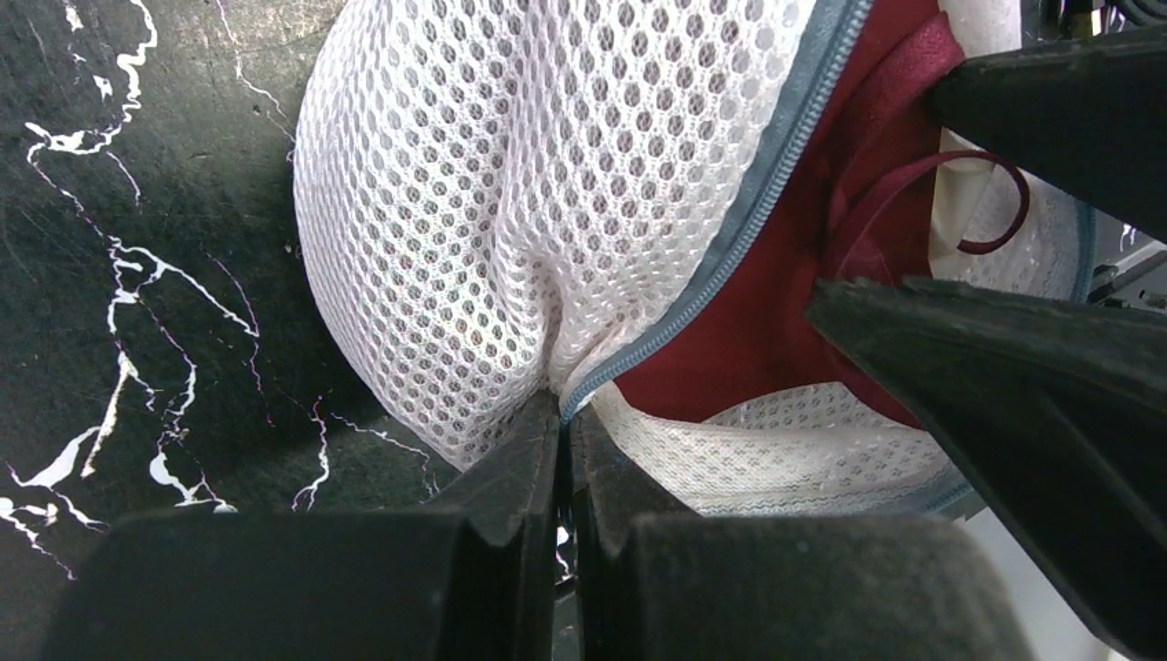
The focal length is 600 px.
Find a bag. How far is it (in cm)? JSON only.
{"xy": [552, 148], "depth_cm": 9.7}
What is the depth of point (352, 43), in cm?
11.6
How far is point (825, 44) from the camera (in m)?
0.080
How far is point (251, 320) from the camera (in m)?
0.168
